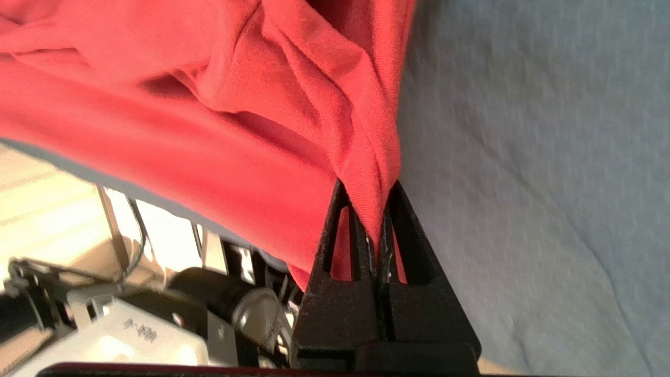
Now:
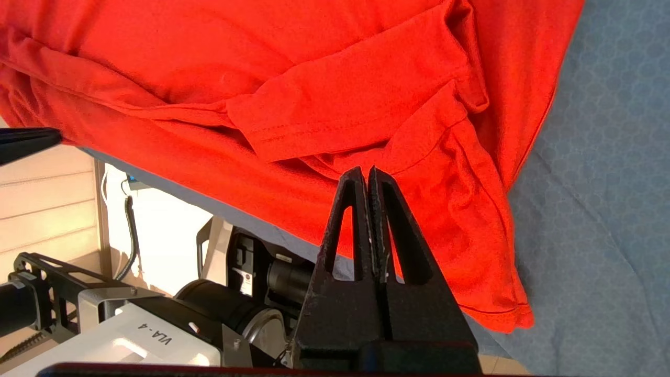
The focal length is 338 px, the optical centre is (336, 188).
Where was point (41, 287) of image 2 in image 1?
[34, 290]
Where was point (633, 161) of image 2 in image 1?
[589, 117]
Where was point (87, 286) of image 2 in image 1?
[74, 285]
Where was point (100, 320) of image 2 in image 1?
[92, 317]
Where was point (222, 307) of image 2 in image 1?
[211, 291]
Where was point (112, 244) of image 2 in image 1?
[122, 232]
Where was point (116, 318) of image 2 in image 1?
[104, 315]
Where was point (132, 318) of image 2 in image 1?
[118, 314]
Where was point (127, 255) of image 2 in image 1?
[138, 241]
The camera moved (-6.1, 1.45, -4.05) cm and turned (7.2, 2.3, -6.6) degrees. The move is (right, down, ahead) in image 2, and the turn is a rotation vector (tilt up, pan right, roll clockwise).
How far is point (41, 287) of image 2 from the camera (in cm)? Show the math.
Same point in image 1: (34, 290)
Lens distortion: small
With the camera's turn undone = (34, 290) rotated by (-7.2, -2.3, 6.6) degrees = (-18, 303)
Disparity in x = -18 - 41 = -59 px
Pixels from centre = -18 - 336 = -354 px
Depth = (focal length * move right - pixels from centre * move ahead) / disparity = (338 * (-6.1) - (-354) * (-4.05)) / (-59) = (-2061.8 - 1433.7) / (-59) = -3495.5 / (-59) = 59.2 cm
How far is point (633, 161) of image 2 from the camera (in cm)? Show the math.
Same point in image 1: (589, 117)
Lens distortion: small
With the camera's turn undone = (589, 117) rotated by (-7.2, -2.3, 6.6) degrees = (569, 189)
Disparity in x = 569 - 633 = -64 px
Pixels from centre = 569 - 336 = 233 px
Depth = (focal length * move right - pixels from centre * move ahead) / disparity = (338 * (-6.1) - 233 * (-4.05)) / (-64) = (-2061.8 - (-943.65)) / (-64) = -1118.15 / (-64) = 17.5 cm
